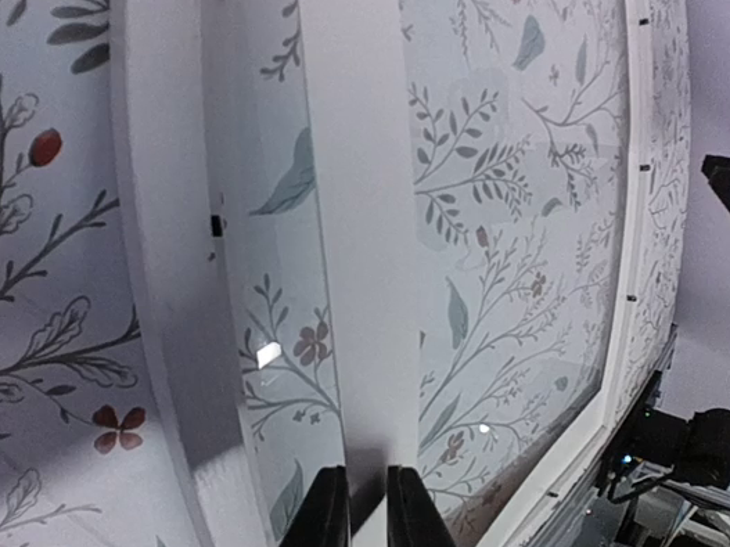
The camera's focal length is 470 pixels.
how far away is the pane at [254, 129] from the camera in this shot
[meters]
0.105 meters
What depth would a depth sensor at the camera report for the spot at pixel [435, 36]? [meters]
0.139 meters
How far from the camera would you say the spot at pixel [635, 201] is? [meters]
0.307 meters
Give the depth of the spot at pixel [644, 39] relative to the camera. [meters]
0.295 meters
Let me know how far beyond the spot at pixel [248, 388] the spot at pixel [578, 212] sits along the viewing direction. [meters]
0.121 meters
How far is the spot at pixel [644, 39] away from the pane at [254, 129]? [meters]
0.345 meters
